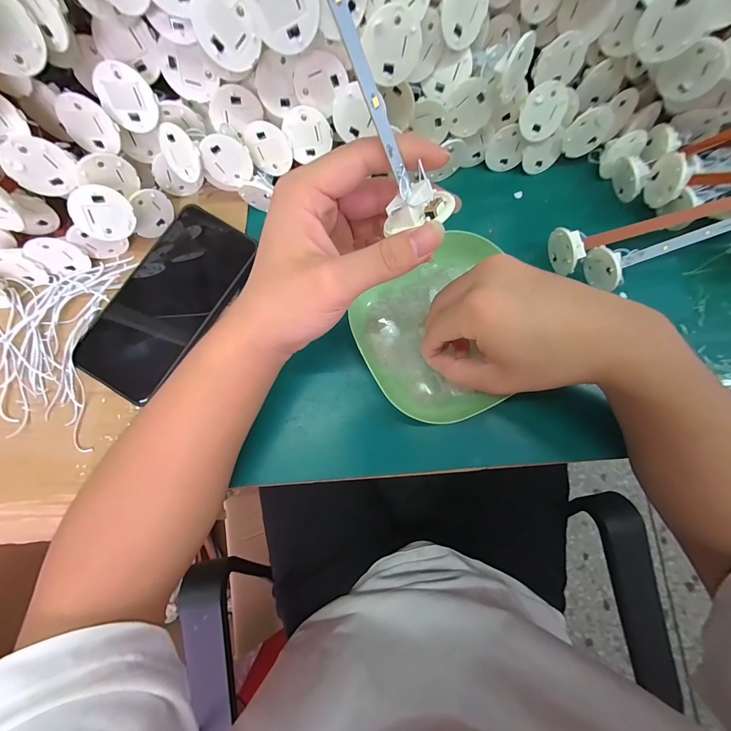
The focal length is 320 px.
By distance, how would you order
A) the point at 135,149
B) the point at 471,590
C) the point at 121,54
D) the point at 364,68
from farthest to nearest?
1. the point at 471,590
2. the point at 135,149
3. the point at 121,54
4. the point at 364,68

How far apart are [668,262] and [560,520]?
36.4 centimetres

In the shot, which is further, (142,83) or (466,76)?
(466,76)

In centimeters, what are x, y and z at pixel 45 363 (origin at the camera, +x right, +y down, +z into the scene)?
(-25.7, -0.2, 25.9)

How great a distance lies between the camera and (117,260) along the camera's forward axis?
28.1 cm

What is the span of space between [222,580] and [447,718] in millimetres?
277

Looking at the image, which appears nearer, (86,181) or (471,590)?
(86,181)

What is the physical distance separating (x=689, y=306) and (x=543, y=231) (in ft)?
0.472

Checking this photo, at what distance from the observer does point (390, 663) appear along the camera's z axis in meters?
0.293

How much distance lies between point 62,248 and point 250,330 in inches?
8.31

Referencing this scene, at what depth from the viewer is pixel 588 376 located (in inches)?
7.24

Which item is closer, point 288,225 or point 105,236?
point 288,225

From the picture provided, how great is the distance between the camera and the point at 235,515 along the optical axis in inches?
25.51

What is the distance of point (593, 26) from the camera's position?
0.810 ft

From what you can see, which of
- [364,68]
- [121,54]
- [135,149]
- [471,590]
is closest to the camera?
[364,68]

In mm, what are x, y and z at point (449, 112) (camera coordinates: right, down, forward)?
(69, -206, 263)

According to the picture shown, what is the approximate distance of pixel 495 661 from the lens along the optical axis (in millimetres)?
279

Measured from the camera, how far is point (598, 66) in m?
0.269

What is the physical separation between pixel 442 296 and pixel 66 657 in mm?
297

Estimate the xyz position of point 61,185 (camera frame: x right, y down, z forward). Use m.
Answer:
(-0.223, -0.132, 0.236)

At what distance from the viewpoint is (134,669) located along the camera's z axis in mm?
184

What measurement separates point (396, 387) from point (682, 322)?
26.6cm

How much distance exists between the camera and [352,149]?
0.495ft
